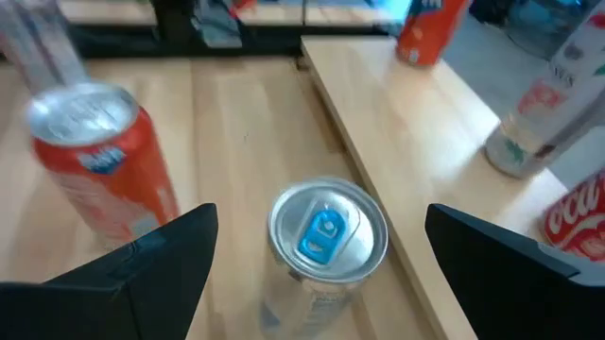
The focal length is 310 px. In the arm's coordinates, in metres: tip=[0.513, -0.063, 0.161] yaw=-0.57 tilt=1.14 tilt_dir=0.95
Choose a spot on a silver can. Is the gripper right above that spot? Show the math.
Silver can: pixel (328, 234)
Spot straight below the gripper: (319, 253)
Offset right in the image ≈ 0.005 m
Offset up in the image ≈ 0.009 m
Image right, in the arm's axes = (cos(yaw), sin(yaw)) = (cos(-0.57), sin(-0.57)) = (0.842, -0.540)
Image up, in the arm's axes = (-sin(yaw), cos(yaw)) = (0.540, 0.842)
Move = offset right × image right + offset up × image up = 0.005 × (0.842, -0.540) + 0.009 × (0.540, 0.842) = (0.009, 0.005) m
Goal = tip + move = (0.513, -0.063) + (0.009, 0.005) = (0.522, -0.058) m
Distance to move = √(0.009² + 0.005²) = 0.010 m
Lined up (within 0.02 m)? 0.010 < 0.02, so yes
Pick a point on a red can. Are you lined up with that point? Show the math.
Red can: pixel (97, 151)
Spot straight below the gripper: (319, 253)
Offset right in the image ≈ -0.117 m
Offset up in the image ≈ 0.058 m
Image right, in the arm's axes = (cos(yaw), sin(yaw)) = (cos(-0.57), sin(-0.57)) = (0.842, -0.540)
Image up, in the arm's axes = (-sin(yaw), cos(yaw)) = (0.540, 0.842)
Move = offset right × image right + offset up × image up = -0.117 × (0.842, -0.540) + 0.058 × (0.540, 0.842) = (-0.067, 0.112) m
Goal = tip + move = (0.513, -0.063) + (-0.067, 0.112) = (0.446, 0.049) m
Distance to move = √((-0.067)² + 0.112²) = 0.131 m
Lined up (within 0.02 m)? 0.131 ≥ 0.02, so no
